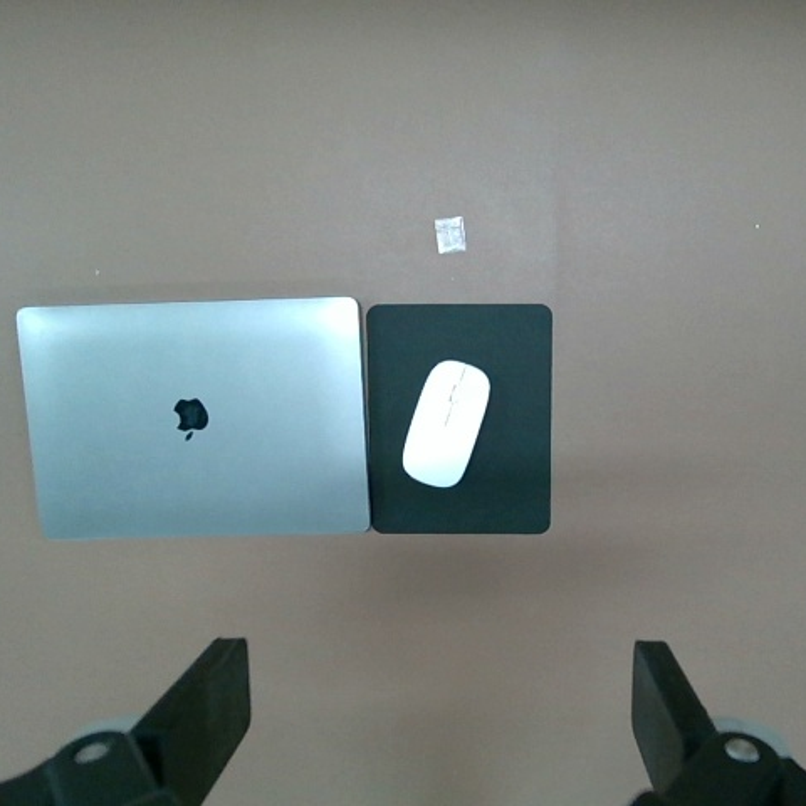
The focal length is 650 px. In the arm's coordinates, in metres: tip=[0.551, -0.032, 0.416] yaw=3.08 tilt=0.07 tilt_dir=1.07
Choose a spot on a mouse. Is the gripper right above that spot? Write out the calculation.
Mouse: pixel (450, 410)
Where the gripper would land: (485, 412)
Gap right in the picture ≈ -0.029 m
Gap up in the picture ≈ 0.003 m
Picture right, in the arm's axes = (cos(yaw), sin(yaw)) = (cos(3.08), sin(3.08)) = (-0.998, 0.062)
Picture up, in the arm's axes = (-sin(yaw), cos(yaw)) = (-0.062, -0.998)
Move = gap right * picture right + gap up * picture up = -0.029 * (-0.998, 0.062) + 0.003 * (-0.062, -0.998) = (0.029, -0.005) m
Target = tip + move = (0.551, -0.032) + (0.029, -0.005) = (0.580, -0.037) m
Distance to move = sqrt(0.029^2 + (-0.005)^2) = 0.029 m
Lined up (within 0.02 m)? 0.029 >= 0.02, so no
